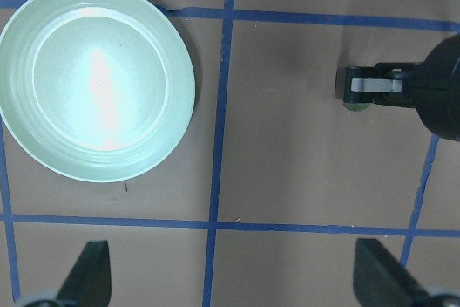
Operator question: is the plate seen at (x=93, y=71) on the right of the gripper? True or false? False
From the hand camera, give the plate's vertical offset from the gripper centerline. Roughly 6.3 centimetres up.
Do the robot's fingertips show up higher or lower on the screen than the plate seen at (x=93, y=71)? The robot's fingertips are lower in the picture.
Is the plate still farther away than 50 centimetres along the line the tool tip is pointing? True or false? False
